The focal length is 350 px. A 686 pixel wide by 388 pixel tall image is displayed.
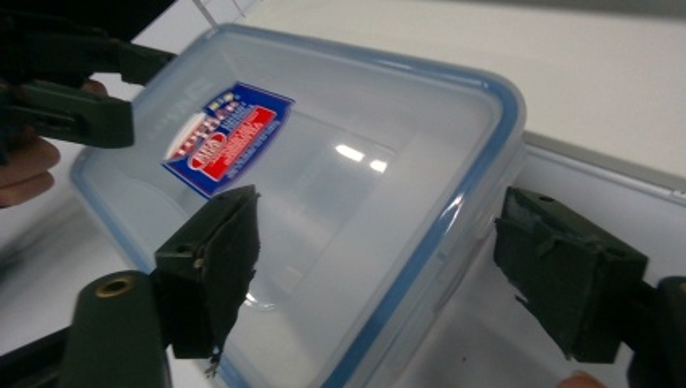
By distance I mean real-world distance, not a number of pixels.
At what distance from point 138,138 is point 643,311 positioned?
0.653 feet

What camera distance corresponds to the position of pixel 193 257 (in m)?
0.063

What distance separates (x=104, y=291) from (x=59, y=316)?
23.4 centimetres

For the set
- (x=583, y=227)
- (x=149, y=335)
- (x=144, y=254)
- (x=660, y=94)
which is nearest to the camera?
(x=149, y=335)

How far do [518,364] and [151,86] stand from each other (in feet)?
0.716

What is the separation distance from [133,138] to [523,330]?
19.2 centimetres

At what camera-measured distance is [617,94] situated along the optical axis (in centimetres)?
15.3

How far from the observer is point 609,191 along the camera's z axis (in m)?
0.144

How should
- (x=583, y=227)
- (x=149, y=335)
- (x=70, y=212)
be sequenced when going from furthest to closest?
(x=70, y=212), (x=583, y=227), (x=149, y=335)

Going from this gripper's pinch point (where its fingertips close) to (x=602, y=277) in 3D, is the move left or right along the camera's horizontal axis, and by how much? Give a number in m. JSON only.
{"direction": "right", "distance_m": 0.039}

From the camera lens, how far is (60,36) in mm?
200

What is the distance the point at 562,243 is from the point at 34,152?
0.270 metres

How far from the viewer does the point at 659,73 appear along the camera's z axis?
0.150 metres

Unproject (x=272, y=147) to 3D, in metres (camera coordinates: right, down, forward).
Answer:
(-0.027, -0.018, 0.136)

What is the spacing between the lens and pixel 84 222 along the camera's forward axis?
0.276 m

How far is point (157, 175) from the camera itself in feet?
0.495

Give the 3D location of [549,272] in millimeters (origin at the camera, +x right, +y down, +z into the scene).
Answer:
(45, 17, 77)

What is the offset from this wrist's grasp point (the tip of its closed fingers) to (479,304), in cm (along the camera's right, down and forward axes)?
(4.7, 3.9, 3.0)

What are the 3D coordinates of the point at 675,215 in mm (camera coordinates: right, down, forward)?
(125, 8, 131)

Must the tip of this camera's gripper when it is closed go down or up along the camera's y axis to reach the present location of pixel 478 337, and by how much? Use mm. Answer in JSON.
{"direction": "down", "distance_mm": 50}

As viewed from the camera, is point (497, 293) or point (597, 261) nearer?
point (597, 261)

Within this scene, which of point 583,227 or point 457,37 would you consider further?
point 457,37

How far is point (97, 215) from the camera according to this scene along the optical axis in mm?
153

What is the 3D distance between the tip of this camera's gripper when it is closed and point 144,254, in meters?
0.075

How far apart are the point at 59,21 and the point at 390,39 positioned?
7.99 inches

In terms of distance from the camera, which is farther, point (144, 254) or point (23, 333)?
point (23, 333)

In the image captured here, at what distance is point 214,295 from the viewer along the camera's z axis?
6.8 centimetres
